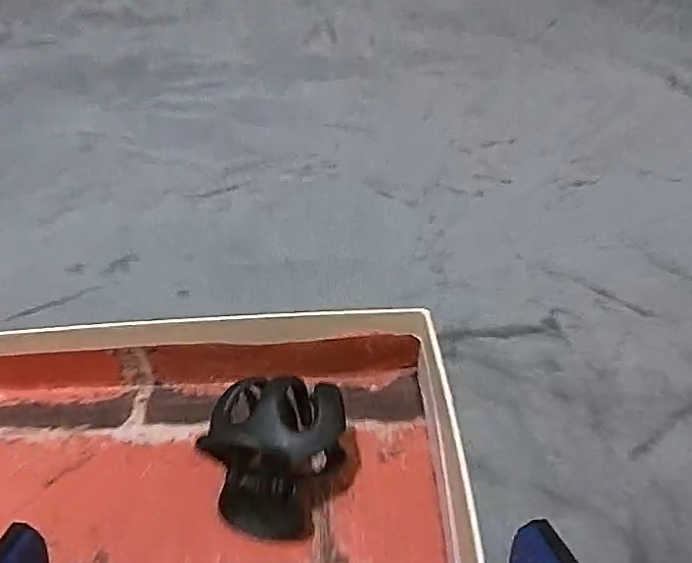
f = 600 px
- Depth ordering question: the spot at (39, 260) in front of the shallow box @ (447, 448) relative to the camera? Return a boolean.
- False
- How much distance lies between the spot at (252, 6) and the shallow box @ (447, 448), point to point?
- 672 millimeters
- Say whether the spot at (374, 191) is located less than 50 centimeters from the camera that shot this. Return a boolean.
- True
